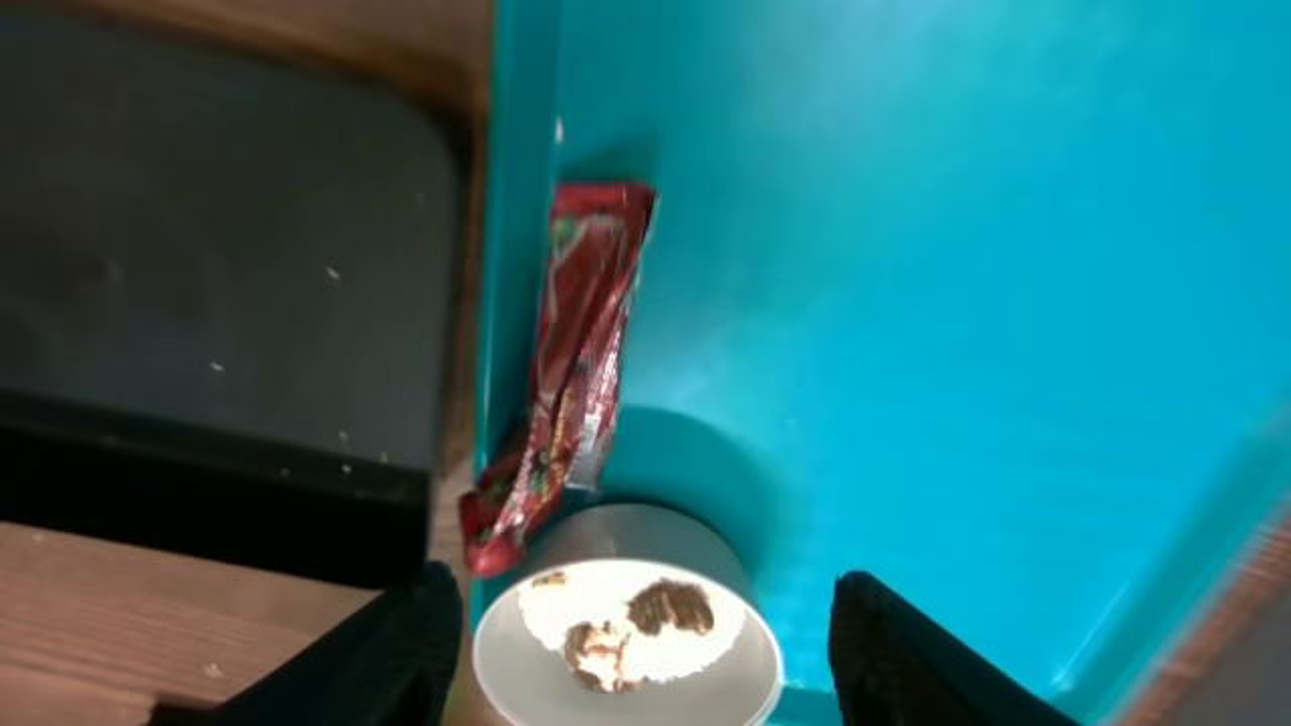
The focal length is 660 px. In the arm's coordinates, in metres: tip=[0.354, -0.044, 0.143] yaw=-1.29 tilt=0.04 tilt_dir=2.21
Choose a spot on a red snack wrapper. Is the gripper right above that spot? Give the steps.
Red snack wrapper: pixel (553, 456)
Going straight down, the gripper lands at: (660, 270)
Offset right in the picture ~ -0.033 m
Offset up in the picture ~ -0.051 m
Picture right, in the arm's axes = (cos(yaw), sin(yaw)) = (cos(-1.29), sin(-1.29)) = (0.277, -0.961)
Picture up, in the arm's axes = (-sin(yaw), cos(yaw)) = (0.961, 0.277)
Move = offset right * picture right + offset up * picture up = -0.033 * (0.277, -0.961) + (-0.051) * (0.961, 0.277) = (-0.058, 0.018) m
Goal = tip + move = (0.354, -0.044) + (-0.058, 0.018) = (0.296, -0.026) m
Length of the move = sqrt((-0.058)**2 + 0.018**2) = 0.061 m
Lined up (within 0.02 m)? 0.061 >= 0.02, so no
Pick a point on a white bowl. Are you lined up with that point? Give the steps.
White bowl: pixel (634, 533)
Going straight down, the gripper lands at: (660, 270)
Offset right in the picture ~ -0.008 m
Offset up in the picture ~ -0.095 m
Picture right, in the arm's axes = (cos(yaw), sin(yaw)) = (cos(-1.29), sin(-1.29)) = (0.277, -0.961)
Picture up, in the arm's axes = (-sin(yaw), cos(yaw)) = (0.961, 0.277)
Move = offset right * picture right + offset up * picture up = -0.008 * (0.277, -0.961) + (-0.095) * (0.961, 0.277) = (-0.094, -0.019) m
Goal = tip + move = (0.354, -0.044) + (-0.094, -0.019) = (0.260, -0.063) m
Length of the move = sqrt((-0.094)**2 + (-0.019)**2) = 0.096 m
Lined up (within 0.02 m)? 0.096 >= 0.02, so no
